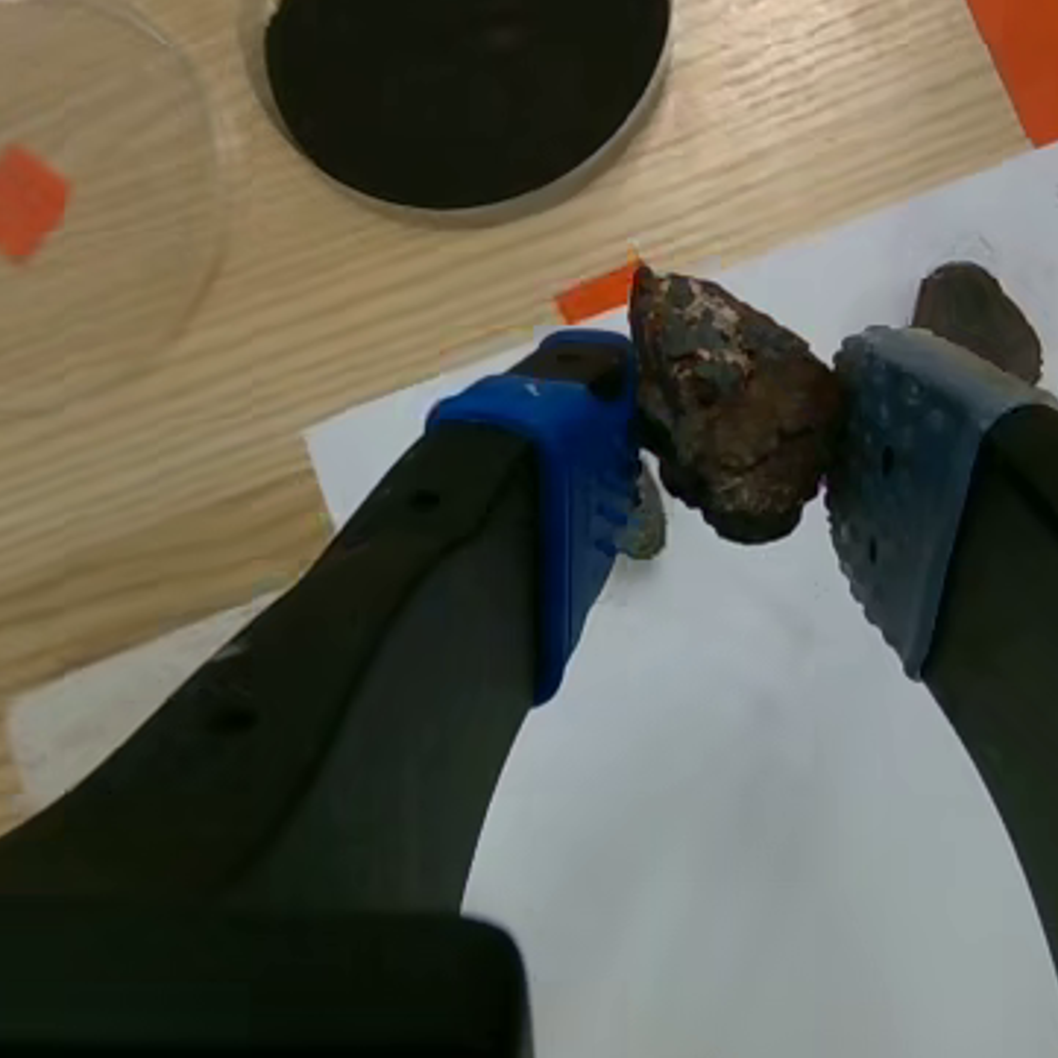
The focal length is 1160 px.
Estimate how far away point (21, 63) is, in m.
0.24
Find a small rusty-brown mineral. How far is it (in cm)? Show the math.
Pixel: (740, 408)
Endpoints: (639, 359), (822, 475)
Size in pixels = √((822 − 639)² + (475 − 359)²) = 217 px
Real size ≈ 2.7 cm
Distance from the camera = focal length × real size ÷ size in pixels = 1160 × 2.7 ÷ 217 = 14.4 cm
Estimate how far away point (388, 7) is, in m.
0.24
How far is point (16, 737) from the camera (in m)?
0.21
